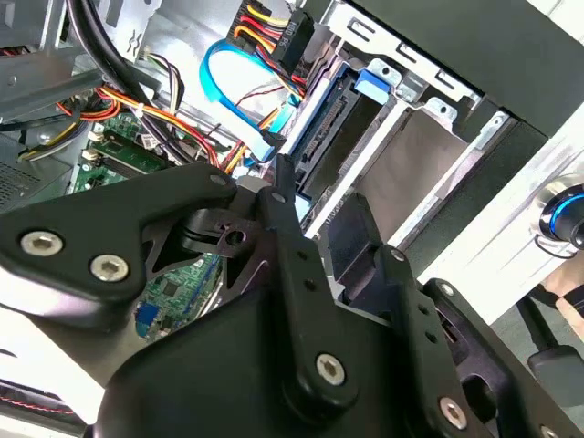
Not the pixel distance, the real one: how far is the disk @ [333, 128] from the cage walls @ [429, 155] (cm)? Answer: The distance is about 9.5 cm.
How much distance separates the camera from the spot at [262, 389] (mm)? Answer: The spot at [262, 389] sits about 64 mm away.
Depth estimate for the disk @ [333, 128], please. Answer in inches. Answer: Its depth is about 7.5 in.
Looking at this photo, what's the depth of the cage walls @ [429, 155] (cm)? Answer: The depth is 25.0 cm.
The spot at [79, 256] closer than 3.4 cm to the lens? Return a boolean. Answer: false
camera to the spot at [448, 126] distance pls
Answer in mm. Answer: Close to 187 mm.
